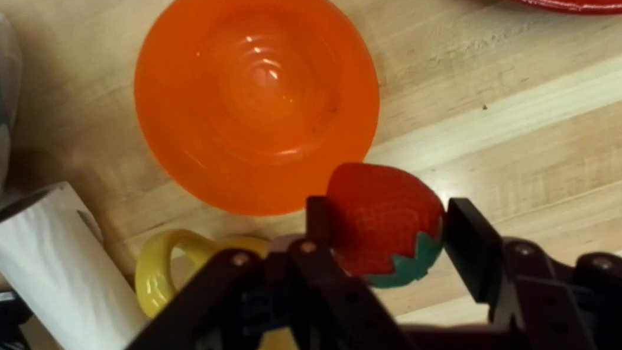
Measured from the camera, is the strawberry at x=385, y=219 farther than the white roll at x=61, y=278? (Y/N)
N
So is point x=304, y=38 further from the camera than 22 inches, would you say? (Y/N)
N
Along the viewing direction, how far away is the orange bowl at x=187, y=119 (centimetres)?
About 25.6 centimetres.
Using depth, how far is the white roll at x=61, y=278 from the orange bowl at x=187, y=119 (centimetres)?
Around 12.5 centimetres.
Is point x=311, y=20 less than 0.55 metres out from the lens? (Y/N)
Y
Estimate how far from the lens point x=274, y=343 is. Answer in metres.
It's 0.221 metres away.
